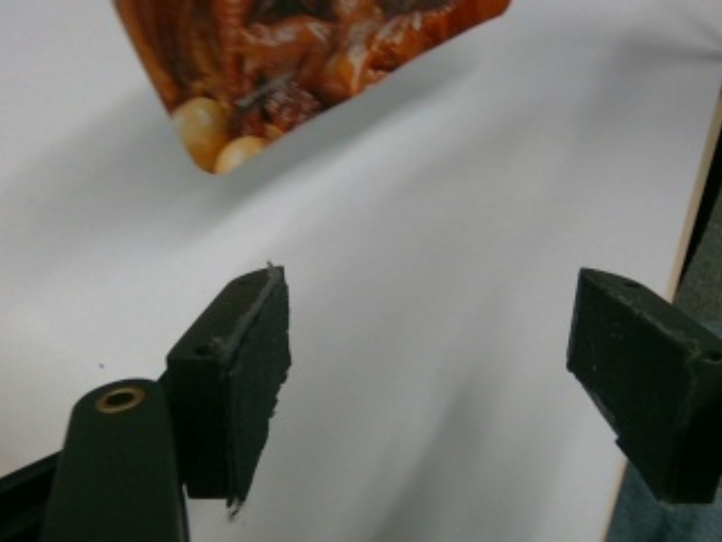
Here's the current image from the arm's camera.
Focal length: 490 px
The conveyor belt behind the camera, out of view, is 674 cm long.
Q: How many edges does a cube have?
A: A cube has 12 edges.
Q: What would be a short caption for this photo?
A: Dark gripper jaws over a white surface
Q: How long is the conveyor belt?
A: The conveyor belt is 674 cm long.
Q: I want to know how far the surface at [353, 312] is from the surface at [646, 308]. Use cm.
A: 12.8
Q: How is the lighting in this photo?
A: Fairly dim, with soft shadows
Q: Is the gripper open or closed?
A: It is open.
